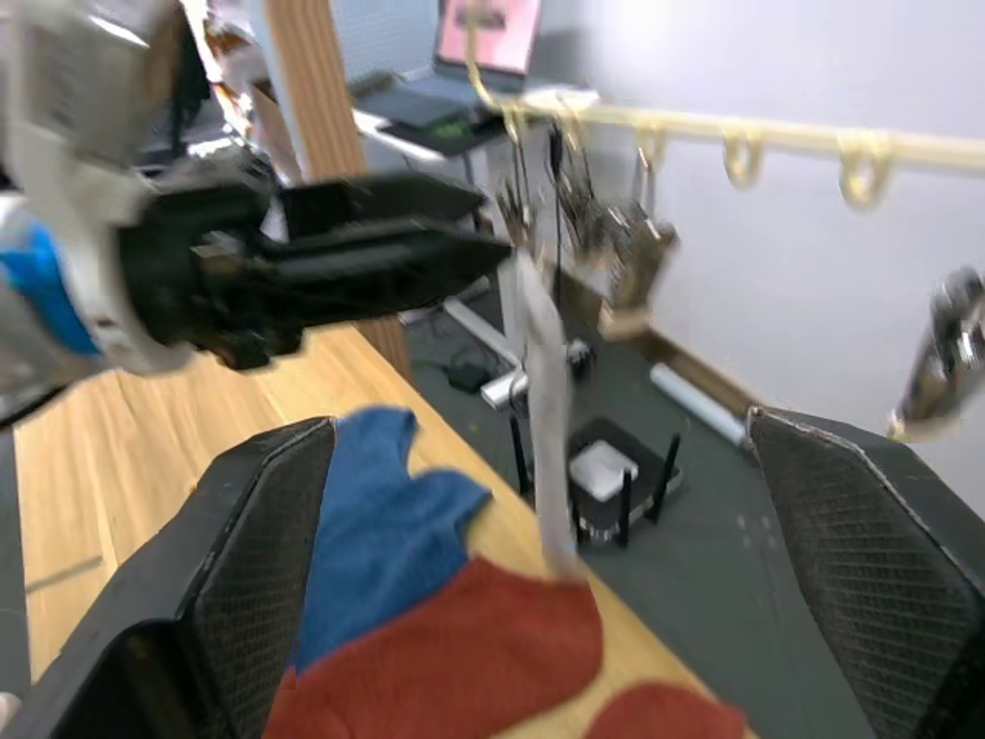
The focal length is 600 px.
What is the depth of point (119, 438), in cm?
48.3
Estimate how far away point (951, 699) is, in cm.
6.2
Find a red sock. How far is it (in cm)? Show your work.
Position in the image: (648, 712)
Edges: (602, 711), (741, 711)
Span in pixels = 741 - 602 = 139 px
Actual span ≈ 6.6 cm
Distance = focal length × actual span / span in pixels = 600 × 6.6 / 139 = 28.5 cm
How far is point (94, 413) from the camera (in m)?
0.51
